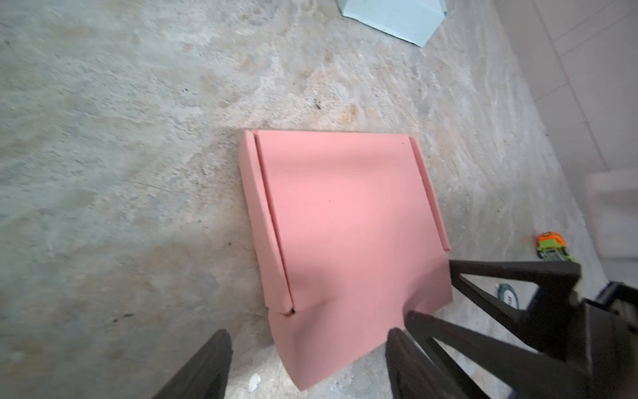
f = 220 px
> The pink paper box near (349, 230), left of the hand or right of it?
right
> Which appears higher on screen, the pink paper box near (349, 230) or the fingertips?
the pink paper box near (349, 230)
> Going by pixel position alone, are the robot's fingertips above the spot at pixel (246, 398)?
yes
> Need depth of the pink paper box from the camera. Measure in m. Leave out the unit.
0.152
